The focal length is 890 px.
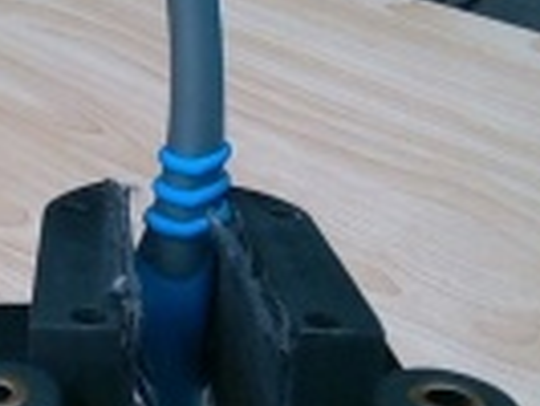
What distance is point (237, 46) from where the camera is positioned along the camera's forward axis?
18.20 inches

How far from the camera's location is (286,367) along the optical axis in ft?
0.255

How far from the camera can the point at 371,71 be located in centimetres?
44.0

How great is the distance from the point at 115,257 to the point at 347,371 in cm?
2.7

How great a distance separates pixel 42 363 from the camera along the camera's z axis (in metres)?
0.076

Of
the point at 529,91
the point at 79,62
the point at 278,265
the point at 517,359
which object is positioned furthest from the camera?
the point at 79,62

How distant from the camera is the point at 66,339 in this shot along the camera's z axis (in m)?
0.076

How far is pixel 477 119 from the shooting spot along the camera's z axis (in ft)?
1.344

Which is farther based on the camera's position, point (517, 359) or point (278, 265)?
point (517, 359)

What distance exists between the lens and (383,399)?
0.076 meters

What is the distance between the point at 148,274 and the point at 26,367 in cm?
2.7

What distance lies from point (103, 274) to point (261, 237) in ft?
0.058

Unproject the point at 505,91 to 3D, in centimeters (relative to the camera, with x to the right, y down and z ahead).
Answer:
(10.2, -4.9, 42.4)

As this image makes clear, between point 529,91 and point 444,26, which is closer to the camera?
point 529,91

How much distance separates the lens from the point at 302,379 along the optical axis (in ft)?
0.256

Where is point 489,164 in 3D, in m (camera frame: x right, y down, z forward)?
(0.087, -0.015, 0.389)

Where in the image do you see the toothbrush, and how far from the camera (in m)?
(176, 249), 0.097 m

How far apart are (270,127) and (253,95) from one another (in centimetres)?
2.6
